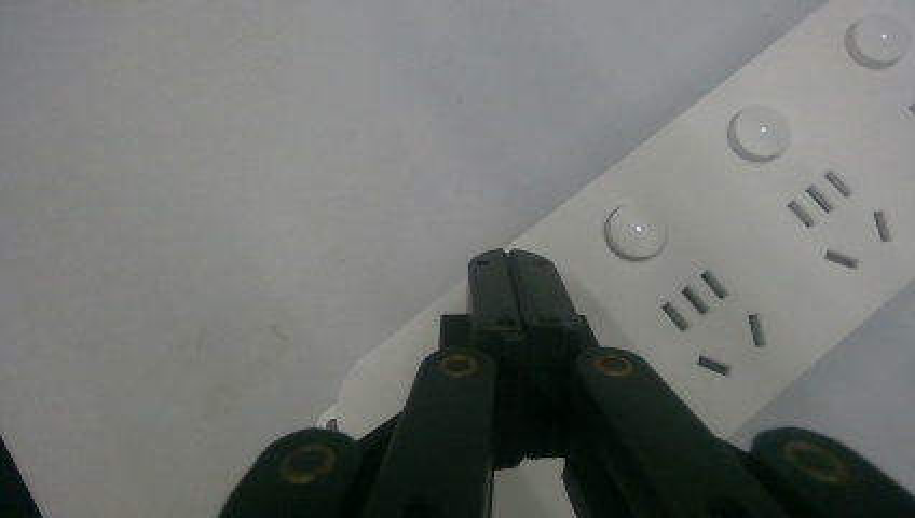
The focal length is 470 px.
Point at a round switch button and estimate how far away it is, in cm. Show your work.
Position in the image: (633, 232)
Endpoints: (613, 213), (654, 254)
Size in the image = sqrt((654 - 613)^2 + (254 - 213)^2) = 58 px
Real size: about 1.4 cm
Depth = focal length * real size / size in the image = 470 * 1.4 / 58 = 11.3 cm
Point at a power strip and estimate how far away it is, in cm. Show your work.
Position in the image: (728, 249)
Endpoints: (694, 103), (862, 321)
Size in the image = sqrt((862 - 694)^2 + (321 - 103)^2) = 275 px
Real size: about 6.7 cm
Depth = focal length * real size / size in the image = 470 * 6.7 / 275 = 11.5 cm
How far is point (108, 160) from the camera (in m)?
0.162
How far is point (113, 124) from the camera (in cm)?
16.5
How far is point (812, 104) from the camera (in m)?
0.124
